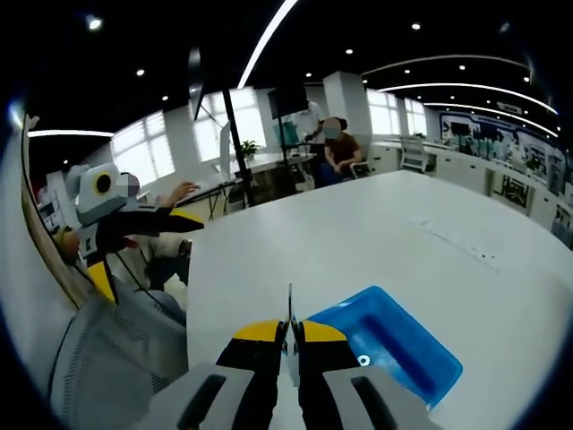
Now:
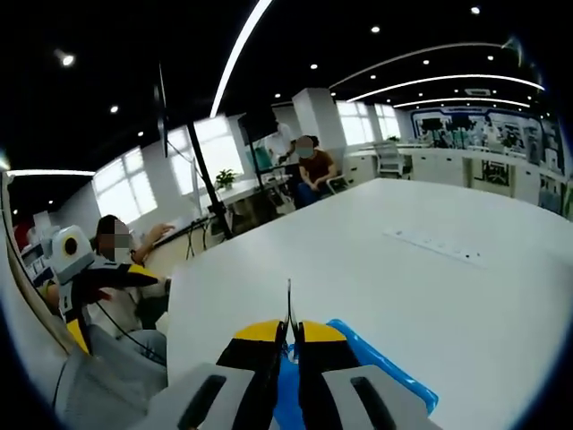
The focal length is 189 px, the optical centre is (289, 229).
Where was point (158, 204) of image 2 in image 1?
[176, 168]
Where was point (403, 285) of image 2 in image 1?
[424, 269]
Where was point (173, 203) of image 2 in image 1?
[192, 169]
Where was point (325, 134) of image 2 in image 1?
[352, 120]
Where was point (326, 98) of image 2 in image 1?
[357, 84]
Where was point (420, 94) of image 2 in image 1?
[452, 97]
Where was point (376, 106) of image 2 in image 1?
[406, 100]
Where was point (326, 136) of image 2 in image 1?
[353, 122]
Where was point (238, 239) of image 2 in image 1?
[260, 209]
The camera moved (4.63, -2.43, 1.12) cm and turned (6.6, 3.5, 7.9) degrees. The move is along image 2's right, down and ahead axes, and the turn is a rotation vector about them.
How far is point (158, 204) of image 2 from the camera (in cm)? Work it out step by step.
Match in image 1: (176, 168)
Lens distortion: too large to triangulate
Estimated depth ≈ 336.9 cm
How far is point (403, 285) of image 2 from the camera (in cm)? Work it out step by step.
Match in image 1: (424, 269)
Lens distortion: too large to triangulate
Estimated depth ≈ 27.8 cm
